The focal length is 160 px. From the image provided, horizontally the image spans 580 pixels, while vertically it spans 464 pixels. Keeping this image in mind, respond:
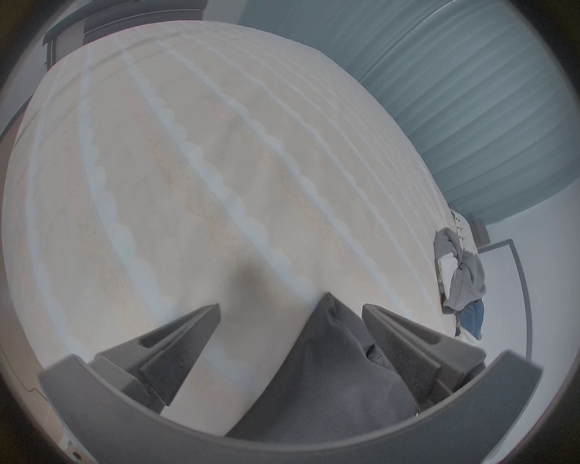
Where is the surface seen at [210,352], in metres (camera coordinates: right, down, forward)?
(-0.048, 0.073, 0.075)

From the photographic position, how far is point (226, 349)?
80mm

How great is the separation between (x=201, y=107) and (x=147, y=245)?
0.144m

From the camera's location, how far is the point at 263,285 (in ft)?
0.344

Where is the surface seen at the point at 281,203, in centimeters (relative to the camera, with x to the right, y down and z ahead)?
(-0.7, -2.5, 13.2)

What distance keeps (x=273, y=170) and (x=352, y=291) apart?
0.137 m

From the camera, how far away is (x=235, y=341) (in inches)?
3.31

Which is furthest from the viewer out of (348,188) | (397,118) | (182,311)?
(397,118)

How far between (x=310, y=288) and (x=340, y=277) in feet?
0.115

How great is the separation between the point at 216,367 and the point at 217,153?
0.515ft

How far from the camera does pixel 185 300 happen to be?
0.079 metres

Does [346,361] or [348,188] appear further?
[348,188]

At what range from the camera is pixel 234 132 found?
131 mm

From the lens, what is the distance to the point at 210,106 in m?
0.126

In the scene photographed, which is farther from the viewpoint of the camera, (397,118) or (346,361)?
(397,118)

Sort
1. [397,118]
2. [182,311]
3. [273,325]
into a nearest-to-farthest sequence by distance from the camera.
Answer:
[182,311]
[273,325]
[397,118]

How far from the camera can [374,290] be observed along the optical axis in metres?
0.157

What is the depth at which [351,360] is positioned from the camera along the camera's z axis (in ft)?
0.306

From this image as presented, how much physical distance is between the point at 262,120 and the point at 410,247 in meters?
0.301

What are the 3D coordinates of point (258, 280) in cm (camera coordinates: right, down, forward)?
(-2.2, 3.3, 10.4)

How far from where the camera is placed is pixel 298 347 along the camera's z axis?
9.9 cm

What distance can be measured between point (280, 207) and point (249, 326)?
0.092m
